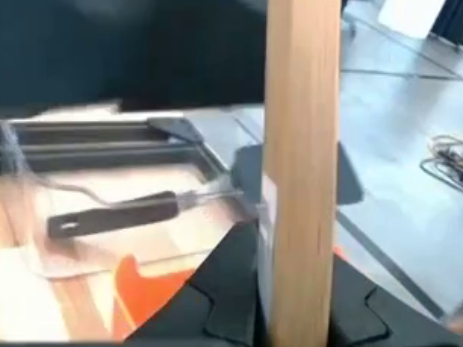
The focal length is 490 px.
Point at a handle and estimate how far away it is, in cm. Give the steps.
Pixel: (96, 220)
Opposite edges: (49, 231), (177, 203)
Span in pixels = √((177 - 49)² + (231 - 203)²) = 131 px
Real span ≈ 11.7 cm
Depth = focal length × real span / span in pixels = 490 × 11.7 / 131 = 43.8 cm
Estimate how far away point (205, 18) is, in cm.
9.6
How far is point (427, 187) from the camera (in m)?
2.86
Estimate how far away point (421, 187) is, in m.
2.84
